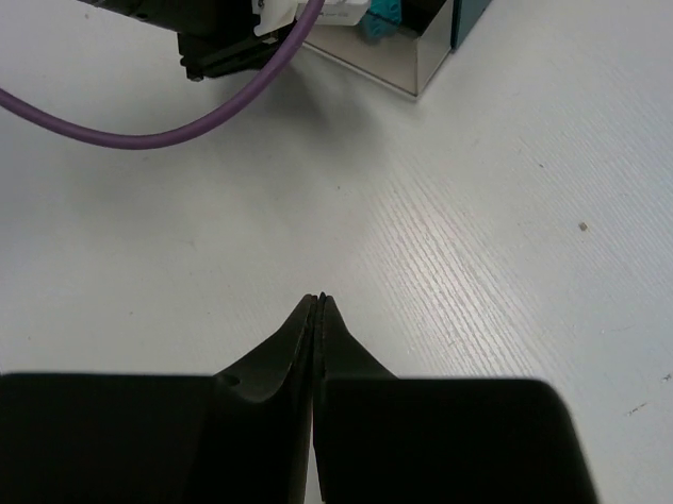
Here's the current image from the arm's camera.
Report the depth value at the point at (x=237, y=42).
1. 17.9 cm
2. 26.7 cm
2
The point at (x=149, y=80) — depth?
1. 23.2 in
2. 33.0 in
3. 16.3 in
3
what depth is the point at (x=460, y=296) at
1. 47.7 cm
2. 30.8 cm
2
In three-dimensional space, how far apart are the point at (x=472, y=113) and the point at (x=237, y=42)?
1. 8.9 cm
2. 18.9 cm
2
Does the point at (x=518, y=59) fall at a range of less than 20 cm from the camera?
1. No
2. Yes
1
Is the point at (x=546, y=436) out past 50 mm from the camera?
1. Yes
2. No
2
